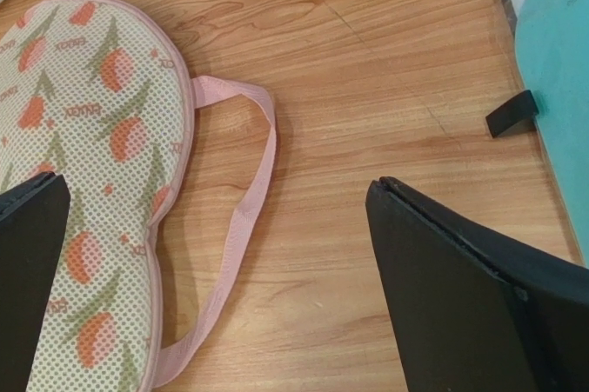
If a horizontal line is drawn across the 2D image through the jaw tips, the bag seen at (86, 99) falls above it.
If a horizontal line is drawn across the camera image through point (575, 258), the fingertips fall above it.
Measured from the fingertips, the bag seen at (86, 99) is 9.0 in away.
